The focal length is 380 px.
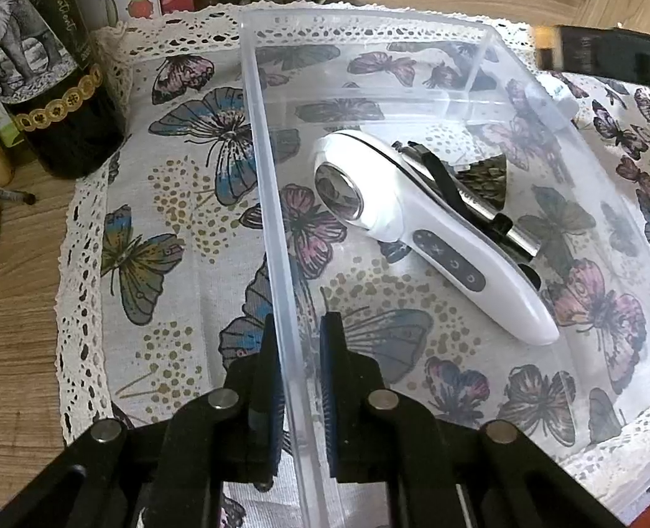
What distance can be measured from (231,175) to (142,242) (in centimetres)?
6.4

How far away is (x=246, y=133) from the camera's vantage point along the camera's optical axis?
0.23 metres

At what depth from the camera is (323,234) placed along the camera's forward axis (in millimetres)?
197

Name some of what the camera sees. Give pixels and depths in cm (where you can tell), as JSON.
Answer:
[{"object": "clear plastic box", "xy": [270, 199]}, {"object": "white handheld gadget", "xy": [431, 232], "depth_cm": 16.8}]

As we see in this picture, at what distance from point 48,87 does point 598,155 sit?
40.9 centimetres

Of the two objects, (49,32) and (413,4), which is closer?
(49,32)

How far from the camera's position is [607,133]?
281 mm

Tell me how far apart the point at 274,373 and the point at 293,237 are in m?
0.11

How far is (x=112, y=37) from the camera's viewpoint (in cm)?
19.5

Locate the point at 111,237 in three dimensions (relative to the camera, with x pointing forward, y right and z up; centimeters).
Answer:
(18.6, -11.6, 1.3)

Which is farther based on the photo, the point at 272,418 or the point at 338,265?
the point at 338,265

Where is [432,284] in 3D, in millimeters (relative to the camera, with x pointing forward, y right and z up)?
(189, 54, -11)

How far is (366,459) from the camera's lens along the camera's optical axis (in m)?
0.07

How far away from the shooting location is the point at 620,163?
26.3cm

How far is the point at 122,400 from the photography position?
0.482ft

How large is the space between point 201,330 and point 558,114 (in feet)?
0.69

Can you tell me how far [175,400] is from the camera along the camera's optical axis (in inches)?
5.92

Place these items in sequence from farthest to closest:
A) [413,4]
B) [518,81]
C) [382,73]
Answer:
[413,4]
[382,73]
[518,81]
